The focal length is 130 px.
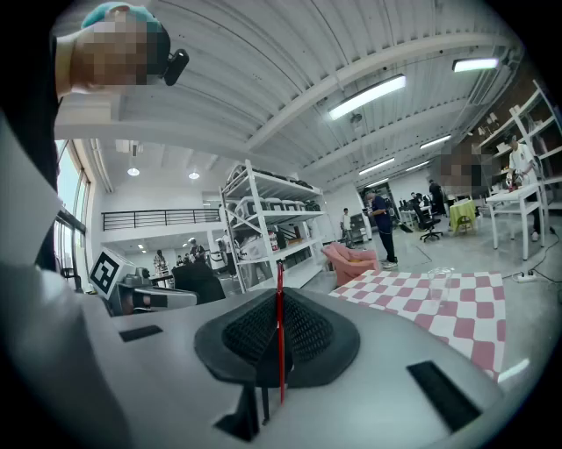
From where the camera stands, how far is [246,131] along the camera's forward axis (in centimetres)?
187.7

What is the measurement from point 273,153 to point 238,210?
190.8 cm

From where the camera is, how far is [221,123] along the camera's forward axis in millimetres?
1586

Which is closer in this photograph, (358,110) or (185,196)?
(358,110)

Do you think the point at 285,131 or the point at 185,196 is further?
the point at 185,196

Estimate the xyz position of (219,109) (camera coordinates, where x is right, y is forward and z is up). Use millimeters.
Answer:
(-815, 1337, 1537)

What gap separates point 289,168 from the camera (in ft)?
10.507

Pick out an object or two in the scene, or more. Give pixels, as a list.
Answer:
- star stick [281, 352]
- clear cup [441, 281]
- table [475, 312]

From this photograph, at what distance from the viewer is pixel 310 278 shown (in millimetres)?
1464

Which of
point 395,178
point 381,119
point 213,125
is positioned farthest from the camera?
point 395,178

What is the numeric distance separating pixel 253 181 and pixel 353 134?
284.3 centimetres

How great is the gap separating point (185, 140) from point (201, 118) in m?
0.378

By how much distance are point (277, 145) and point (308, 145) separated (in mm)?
752

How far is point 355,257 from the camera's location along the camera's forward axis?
1947 millimetres

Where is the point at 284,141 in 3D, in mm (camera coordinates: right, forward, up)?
(60, 2386, 1648)

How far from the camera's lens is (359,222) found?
5.477 metres

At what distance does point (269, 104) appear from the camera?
1.475 metres

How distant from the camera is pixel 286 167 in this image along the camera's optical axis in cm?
309.3
